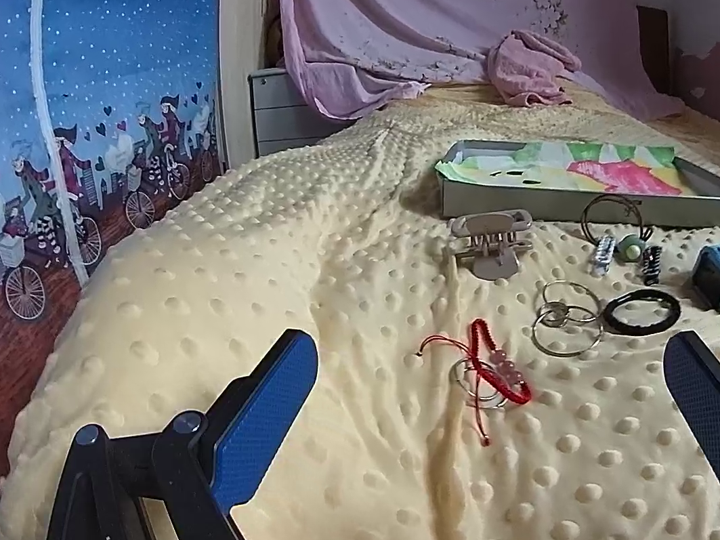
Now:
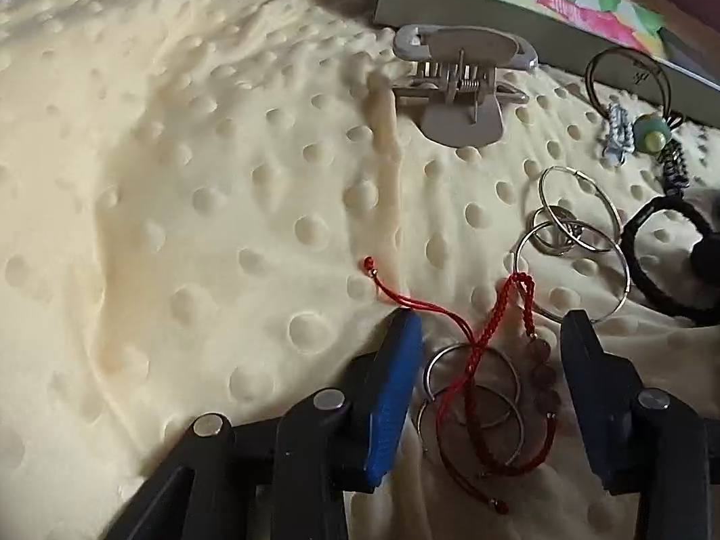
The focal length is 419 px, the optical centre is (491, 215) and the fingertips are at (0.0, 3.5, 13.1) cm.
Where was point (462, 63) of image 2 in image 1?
[486, 233]
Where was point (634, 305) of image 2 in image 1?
[602, 344]
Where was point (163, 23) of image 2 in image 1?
[317, 226]
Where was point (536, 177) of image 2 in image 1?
[542, 289]
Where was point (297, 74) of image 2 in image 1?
[401, 252]
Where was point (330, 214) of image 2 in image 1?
[424, 313]
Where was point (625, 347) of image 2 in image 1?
[590, 365]
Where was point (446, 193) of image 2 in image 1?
[486, 301]
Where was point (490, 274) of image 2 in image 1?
[513, 336]
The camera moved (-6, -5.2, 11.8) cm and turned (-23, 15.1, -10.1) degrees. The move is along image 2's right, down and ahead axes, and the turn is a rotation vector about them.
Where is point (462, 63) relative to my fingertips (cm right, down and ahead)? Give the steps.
Same point in image 1: (486, 233)
Lens distortion: small
With the camera's turn undone = (486, 233) rotated by (23, -15.1, 10.1) degrees = (380, 43)
Shift in x = 380 - 462 = -82 px
Pixels from centre = 380 - 491 = -111 px
Depth = (focal length × move right - pixels from centre × move ahead) / shift = (419 × (-6) - (-111) × 11.8) / (-82) = (-2514 - (-1309.8)) / (-82) = -1204.2 / (-82) = 14.7 cm
Right of the camera ≈ -1.1 cm
Down from the camera ≈ -5.6 cm
Offset = (right, down, depth) - fingertips = (-1.1, -5.6, 14.7) - (0.0, 3.5, 13.1) = (-1.1, -9.1, 1.6) cm
Would the fingertips close on that exact spot? no
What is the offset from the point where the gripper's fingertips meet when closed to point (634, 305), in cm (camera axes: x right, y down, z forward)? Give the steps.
Same point in image 1: (602, 344)
Lens distortion: small
With the camera's turn undone = (602, 344) rotated by (23, -15.1, 10.1) degrees = (478, 177)
Shift in x = 478 - 634 = -156 px
Pixels from centre = 478 - 491 = -13 px
Depth = (focal length × move right - pixels from centre × move ahead) / shift = (419 × (-6) - (-13) × 11.8) / (-156) = (-2514 - (-153.4)) / (-156) = -2360.6 / (-156) = 15.1 cm
Right of the camera ≈ 5.5 cm
Down from the camera ≈ 3.4 cm
Offset = (right, down, depth) - fingertips = (5.5, 3.4, 15.1) - (0.0, 3.5, 13.1) = (5.5, -0.1, 2.0) cm
Would the fingertips close on that exact spot? no
